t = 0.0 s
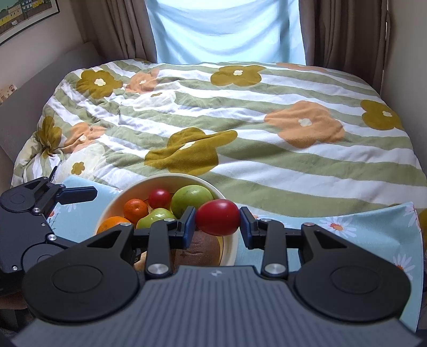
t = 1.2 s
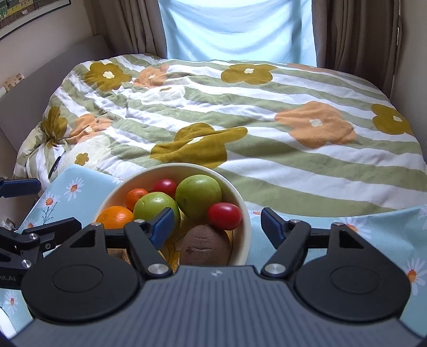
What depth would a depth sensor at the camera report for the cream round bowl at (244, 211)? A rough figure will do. 206 mm.
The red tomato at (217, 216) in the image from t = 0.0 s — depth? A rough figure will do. 126 mm.
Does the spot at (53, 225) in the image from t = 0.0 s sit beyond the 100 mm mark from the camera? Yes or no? Yes.
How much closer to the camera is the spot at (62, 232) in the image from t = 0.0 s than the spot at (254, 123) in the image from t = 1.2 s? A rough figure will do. 389 mm.
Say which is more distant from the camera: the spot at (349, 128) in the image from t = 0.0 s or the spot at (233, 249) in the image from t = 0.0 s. The spot at (349, 128) in the image from t = 0.0 s.
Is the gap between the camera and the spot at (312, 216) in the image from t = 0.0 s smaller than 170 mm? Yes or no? No.
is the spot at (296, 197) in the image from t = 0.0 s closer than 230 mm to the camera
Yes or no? No.
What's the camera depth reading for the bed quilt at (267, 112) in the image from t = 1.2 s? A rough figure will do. 690 mm.
